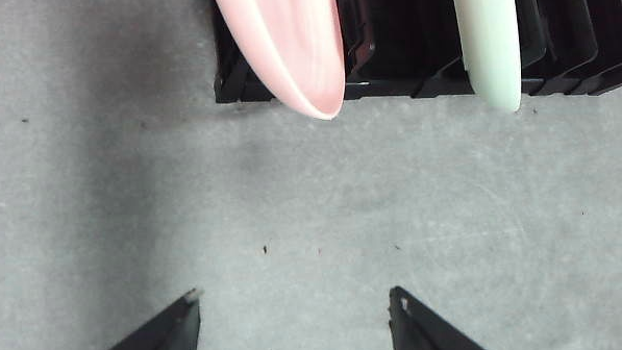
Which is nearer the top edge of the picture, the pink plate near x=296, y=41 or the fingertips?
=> the pink plate near x=296, y=41
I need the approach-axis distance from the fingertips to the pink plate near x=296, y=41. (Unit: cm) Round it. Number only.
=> 25
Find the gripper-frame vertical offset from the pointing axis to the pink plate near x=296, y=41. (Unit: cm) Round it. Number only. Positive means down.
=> -5
